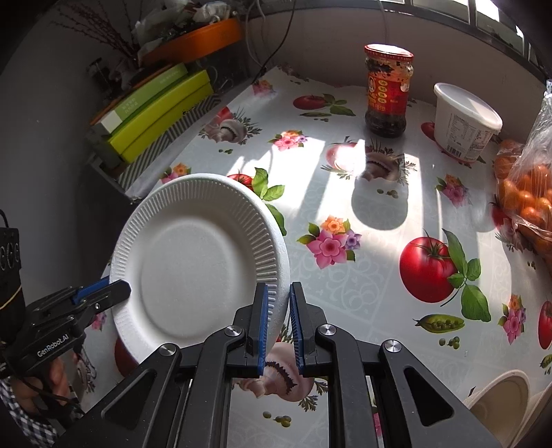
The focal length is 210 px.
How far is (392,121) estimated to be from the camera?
9.29 inches

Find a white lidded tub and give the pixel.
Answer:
[463,120]

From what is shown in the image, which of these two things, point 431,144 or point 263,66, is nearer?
point 431,144

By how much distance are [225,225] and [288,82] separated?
0.413 meters

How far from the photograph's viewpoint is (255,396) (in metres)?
0.147

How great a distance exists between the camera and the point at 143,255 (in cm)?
16.2

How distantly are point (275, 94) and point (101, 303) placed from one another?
0.447m

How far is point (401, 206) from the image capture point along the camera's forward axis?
20.4 centimetres

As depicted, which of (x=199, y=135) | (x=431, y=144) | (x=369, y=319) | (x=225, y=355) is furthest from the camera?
(x=199, y=135)

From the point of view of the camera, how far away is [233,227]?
14.9 centimetres

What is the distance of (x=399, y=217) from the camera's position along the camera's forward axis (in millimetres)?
197

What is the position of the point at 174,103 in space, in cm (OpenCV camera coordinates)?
(-22.0, -28.6, 36.0)

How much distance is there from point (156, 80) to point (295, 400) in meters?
0.592

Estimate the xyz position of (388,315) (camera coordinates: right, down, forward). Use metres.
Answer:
(0.098, 0.070, 0.157)

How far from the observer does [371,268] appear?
181 mm

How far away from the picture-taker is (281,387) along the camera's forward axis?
147 millimetres

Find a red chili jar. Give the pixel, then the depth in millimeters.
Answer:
(388,89), 196 millimeters

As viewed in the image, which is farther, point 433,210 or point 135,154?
point 135,154

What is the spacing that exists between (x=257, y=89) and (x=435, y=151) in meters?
0.344
